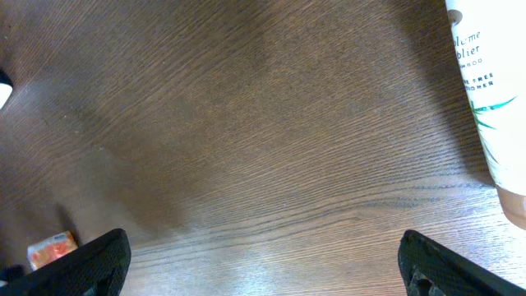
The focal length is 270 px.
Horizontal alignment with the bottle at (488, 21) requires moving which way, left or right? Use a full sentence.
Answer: With the gripper as reference, the bottle at (488, 21) sits to the right.
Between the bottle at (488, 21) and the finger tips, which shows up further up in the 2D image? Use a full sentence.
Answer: The bottle at (488, 21) is further up in the 2D image.
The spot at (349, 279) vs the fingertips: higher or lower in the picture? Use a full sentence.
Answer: The spot at (349, 279) is lower in the picture.
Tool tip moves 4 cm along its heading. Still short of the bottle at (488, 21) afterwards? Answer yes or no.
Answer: yes
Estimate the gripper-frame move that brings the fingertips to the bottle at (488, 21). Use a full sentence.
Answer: You'd move 10.2 cm to the right, 7.3 cm up and 6.0 cm forward.
